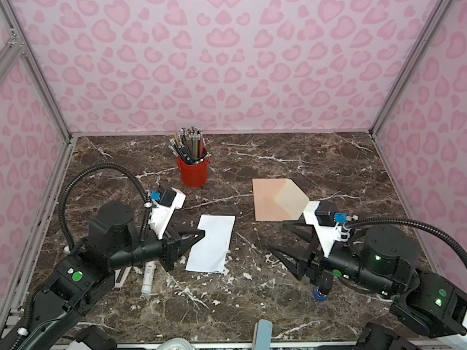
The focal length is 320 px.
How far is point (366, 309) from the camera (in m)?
0.829
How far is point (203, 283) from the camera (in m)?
0.876
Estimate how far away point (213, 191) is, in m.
1.067
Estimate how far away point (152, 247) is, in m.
0.636
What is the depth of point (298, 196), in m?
1.055
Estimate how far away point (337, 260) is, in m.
0.553
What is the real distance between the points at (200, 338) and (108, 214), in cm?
46.1
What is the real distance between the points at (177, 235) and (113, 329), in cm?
40.5
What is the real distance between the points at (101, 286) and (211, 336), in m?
0.414
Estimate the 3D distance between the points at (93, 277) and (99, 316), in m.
0.404
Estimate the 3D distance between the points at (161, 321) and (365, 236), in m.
0.563
